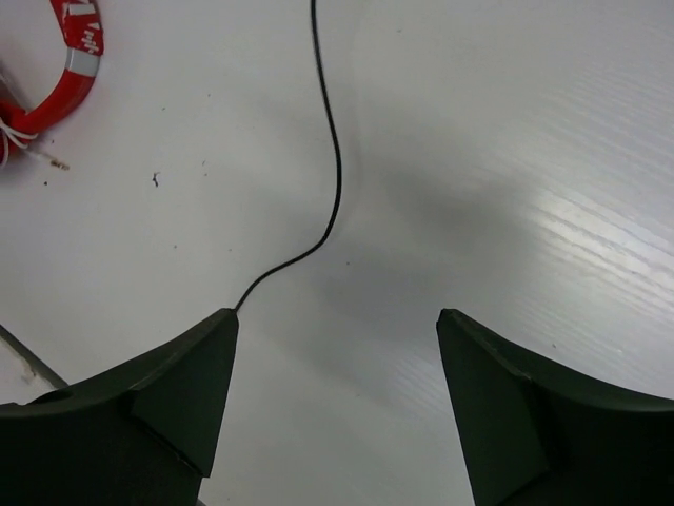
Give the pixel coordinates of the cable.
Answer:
(339, 180)

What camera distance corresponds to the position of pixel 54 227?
0.33 meters

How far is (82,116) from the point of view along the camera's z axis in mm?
302

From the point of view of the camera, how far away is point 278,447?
27.5 cm

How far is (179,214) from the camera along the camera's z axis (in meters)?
0.28

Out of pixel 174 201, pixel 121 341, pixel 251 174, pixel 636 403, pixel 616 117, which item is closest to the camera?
pixel 636 403

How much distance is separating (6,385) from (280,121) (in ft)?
1.10

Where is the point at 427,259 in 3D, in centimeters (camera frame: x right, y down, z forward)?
(4.5, 0.1, 22.8)

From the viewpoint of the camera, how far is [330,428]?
260 mm

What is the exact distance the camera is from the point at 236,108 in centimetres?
25.8

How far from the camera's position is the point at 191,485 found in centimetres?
10.3

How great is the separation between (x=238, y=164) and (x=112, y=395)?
0.681 feet

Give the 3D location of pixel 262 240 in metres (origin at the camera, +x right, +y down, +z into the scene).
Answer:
(-0.052, -0.011, 0.261)

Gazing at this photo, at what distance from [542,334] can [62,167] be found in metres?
0.35

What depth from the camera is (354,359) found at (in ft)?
0.82

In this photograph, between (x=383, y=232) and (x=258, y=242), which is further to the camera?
(x=258, y=242)

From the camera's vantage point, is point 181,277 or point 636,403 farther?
point 181,277

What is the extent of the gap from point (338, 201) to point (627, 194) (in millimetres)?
145
